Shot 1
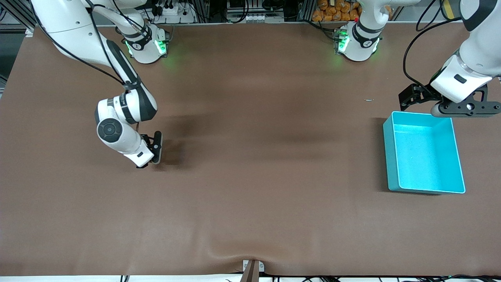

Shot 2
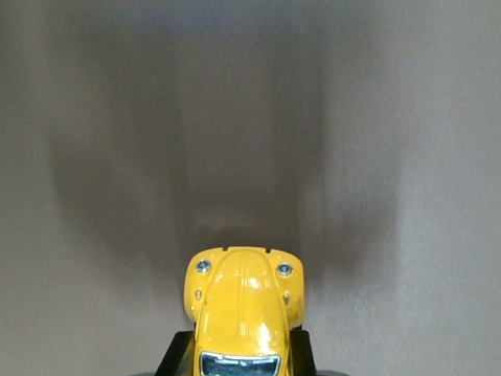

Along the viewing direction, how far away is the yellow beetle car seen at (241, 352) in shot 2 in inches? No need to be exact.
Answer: 5
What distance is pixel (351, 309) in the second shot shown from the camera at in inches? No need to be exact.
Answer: 6
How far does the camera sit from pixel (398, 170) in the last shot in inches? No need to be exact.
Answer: 6
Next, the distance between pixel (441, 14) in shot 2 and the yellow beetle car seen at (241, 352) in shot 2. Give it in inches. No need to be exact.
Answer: 5
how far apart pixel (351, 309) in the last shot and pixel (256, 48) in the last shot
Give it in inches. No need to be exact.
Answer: 4
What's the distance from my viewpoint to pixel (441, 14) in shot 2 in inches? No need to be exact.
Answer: 6
